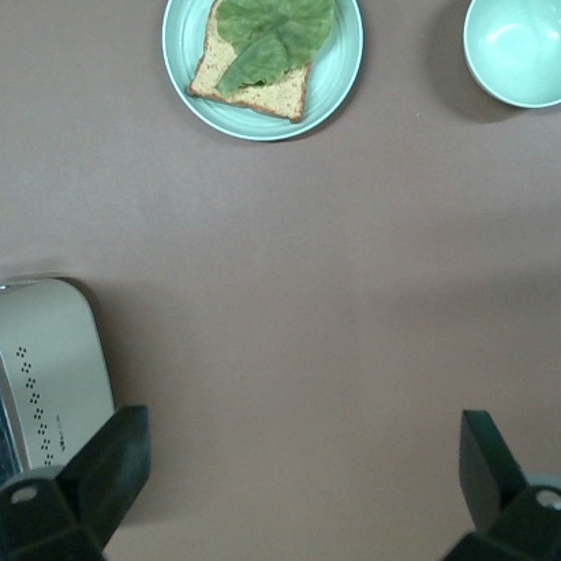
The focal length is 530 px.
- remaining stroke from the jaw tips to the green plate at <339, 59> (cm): 39
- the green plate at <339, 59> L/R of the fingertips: right
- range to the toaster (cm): 40
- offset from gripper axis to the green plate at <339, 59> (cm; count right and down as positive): [1, -21]
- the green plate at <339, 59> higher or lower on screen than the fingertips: higher
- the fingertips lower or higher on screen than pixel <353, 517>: higher
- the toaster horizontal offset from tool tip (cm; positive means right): -24
